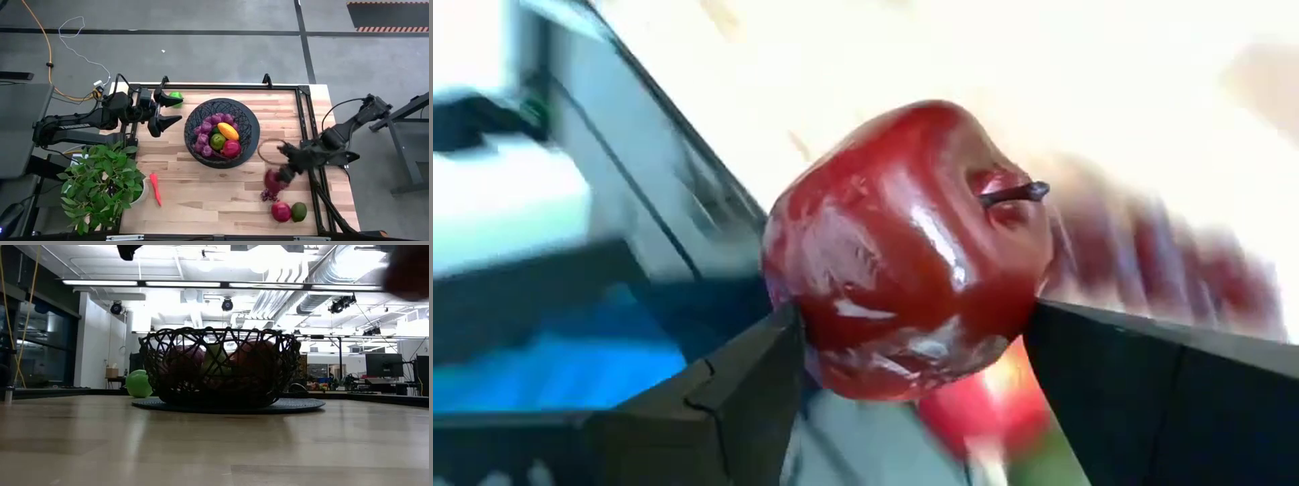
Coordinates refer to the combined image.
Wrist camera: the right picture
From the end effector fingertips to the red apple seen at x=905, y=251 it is 2 centimetres.
